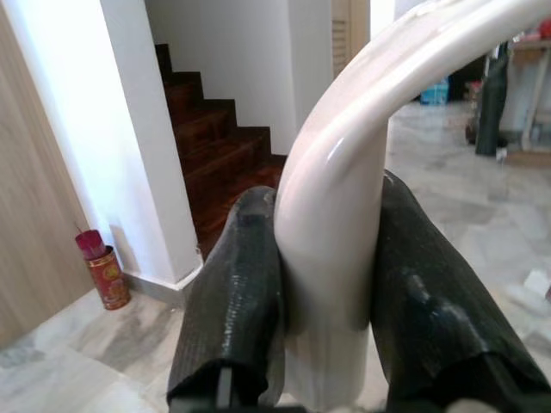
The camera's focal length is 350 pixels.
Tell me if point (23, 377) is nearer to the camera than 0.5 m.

no

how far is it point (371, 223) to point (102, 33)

~1.012 m

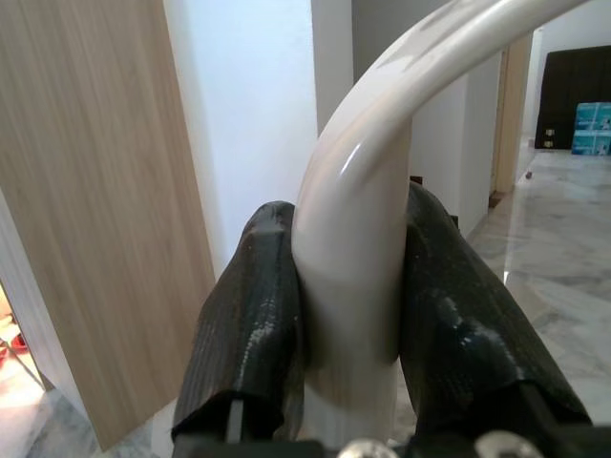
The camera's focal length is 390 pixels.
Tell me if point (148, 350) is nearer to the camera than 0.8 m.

no

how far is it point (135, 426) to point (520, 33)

~1.215 m

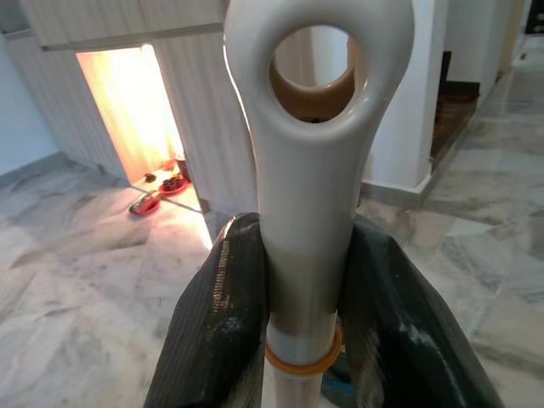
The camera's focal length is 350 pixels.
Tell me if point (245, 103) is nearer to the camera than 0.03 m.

no

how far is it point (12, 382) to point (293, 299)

~1.230 m

